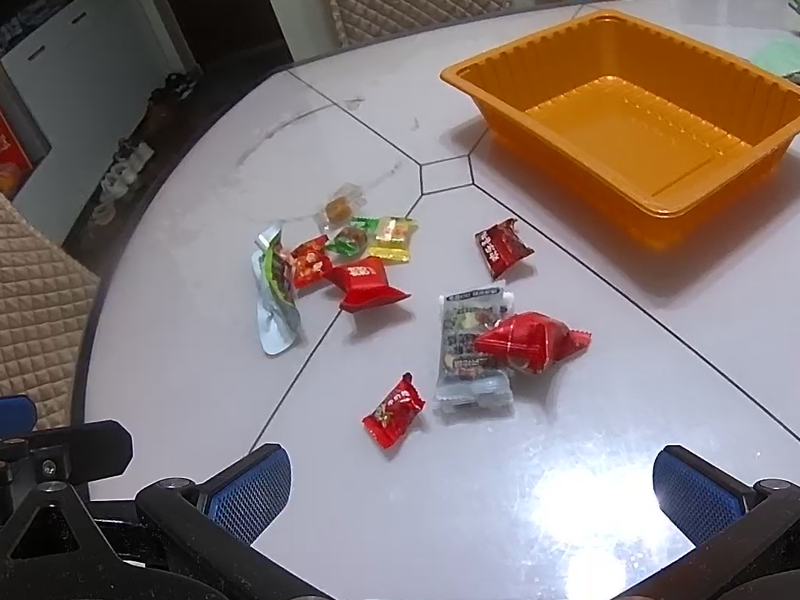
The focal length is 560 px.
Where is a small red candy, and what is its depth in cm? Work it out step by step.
Location: (529, 340)
Edges: (520, 370), (543, 315)
Size in the image = √((543 - 520)² + (370 - 315)²) = 60 px
Physical size ≈ 3.4 cm
Distance = focal length · physical size / size in the image = 560 · 3.4 / 60 = 31.7 cm
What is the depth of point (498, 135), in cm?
49.5
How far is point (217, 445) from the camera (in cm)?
34.9
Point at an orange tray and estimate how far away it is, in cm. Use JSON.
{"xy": [657, 125], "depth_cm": 47.3}
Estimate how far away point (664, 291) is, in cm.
35.9
